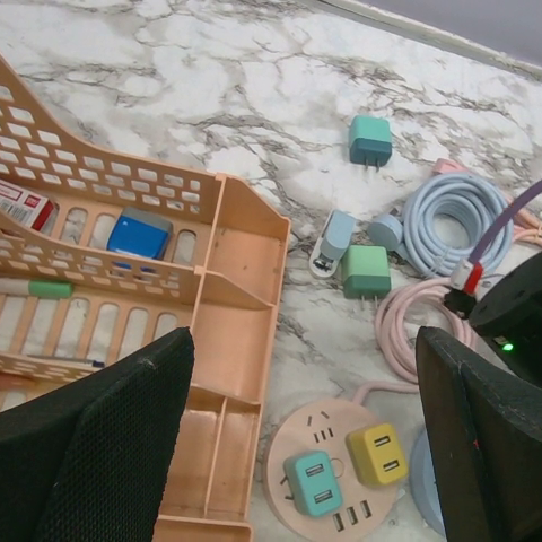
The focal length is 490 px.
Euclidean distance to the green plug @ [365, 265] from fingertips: 310 mm
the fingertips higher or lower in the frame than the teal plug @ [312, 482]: higher
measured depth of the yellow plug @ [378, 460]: 347 mm
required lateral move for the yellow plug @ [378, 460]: right
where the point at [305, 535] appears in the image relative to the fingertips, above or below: below
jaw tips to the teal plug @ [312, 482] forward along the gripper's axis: 23 mm
